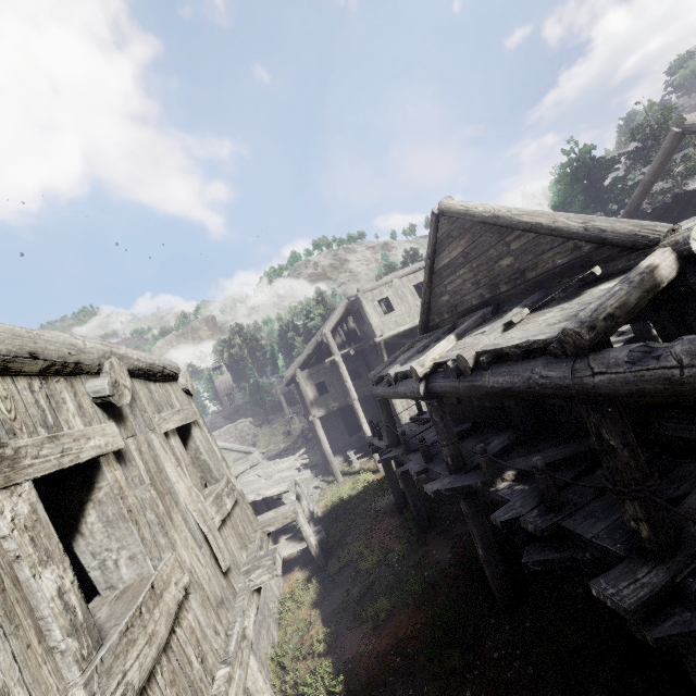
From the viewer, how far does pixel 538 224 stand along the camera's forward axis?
21.3 feet

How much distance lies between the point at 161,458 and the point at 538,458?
5.29m

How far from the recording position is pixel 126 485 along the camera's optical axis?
2.63 metres

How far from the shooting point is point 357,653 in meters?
9.40

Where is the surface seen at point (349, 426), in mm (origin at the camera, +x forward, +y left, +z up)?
(27984, -131, -6340)

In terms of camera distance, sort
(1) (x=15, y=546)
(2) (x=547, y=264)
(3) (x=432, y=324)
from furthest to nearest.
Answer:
(3) (x=432, y=324), (2) (x=547, y=264), (1) (x=15, y=546)

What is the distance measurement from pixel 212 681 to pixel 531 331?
17.8 ft

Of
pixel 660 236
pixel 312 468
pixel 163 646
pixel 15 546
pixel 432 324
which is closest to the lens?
pixel 15 546

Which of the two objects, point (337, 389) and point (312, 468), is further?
point (312, 468)

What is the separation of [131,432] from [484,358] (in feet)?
17.0

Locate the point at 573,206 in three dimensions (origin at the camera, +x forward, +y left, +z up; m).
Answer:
(28.62, -18.56, 11.67)

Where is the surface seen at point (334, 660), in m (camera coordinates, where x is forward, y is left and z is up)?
(9.74, 0.38, -8.75)

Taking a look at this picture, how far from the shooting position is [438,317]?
11.5 metres

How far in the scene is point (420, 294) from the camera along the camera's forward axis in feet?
73.8

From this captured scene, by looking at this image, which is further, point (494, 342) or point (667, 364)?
point (494, 342)

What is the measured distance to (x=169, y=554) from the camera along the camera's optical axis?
2729 mm

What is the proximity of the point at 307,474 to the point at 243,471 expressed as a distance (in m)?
4.63

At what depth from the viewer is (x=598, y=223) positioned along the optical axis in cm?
558

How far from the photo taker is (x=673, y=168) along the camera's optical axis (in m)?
20.1

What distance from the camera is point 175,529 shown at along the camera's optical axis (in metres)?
3.07

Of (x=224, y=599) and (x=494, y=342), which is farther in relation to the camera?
(x=494, y=342)

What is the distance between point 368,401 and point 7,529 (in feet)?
80.8

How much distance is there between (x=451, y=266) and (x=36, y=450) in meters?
9.44
